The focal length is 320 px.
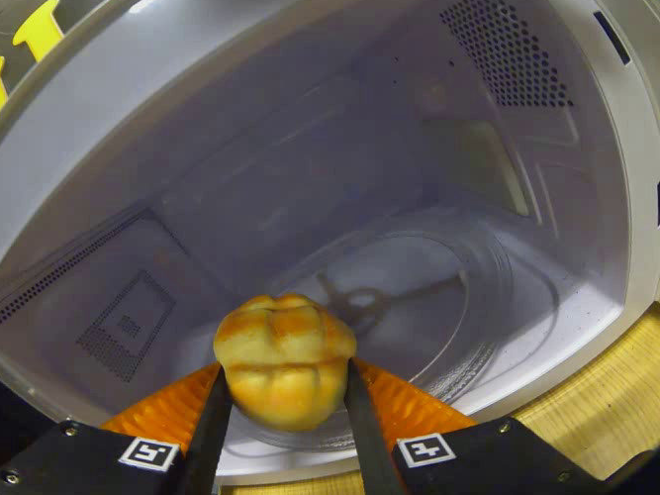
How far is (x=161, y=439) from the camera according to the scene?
0.236ft

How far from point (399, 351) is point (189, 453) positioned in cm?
14.3

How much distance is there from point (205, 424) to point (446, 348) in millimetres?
133

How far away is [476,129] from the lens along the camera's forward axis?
0.546 ft

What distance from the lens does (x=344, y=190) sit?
31.2 cm

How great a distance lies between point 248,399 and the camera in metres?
0.12

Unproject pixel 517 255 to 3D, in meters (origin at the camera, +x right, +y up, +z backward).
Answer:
(0.122, -0.007, -0.186)

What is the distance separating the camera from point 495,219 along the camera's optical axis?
0.702ft

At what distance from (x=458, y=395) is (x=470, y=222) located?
0.16 m

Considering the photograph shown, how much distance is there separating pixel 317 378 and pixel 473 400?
0.250 ft

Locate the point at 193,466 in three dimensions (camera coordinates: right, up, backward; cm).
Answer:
(-3.4, -7.0, -6.3)

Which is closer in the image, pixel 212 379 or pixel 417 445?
pixel 417 445

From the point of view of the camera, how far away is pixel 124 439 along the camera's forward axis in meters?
0.06

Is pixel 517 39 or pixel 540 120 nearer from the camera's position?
pixel 517 39

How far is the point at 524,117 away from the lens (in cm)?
12.0

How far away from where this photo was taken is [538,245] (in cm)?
17.3

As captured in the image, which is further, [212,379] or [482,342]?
[482,342]
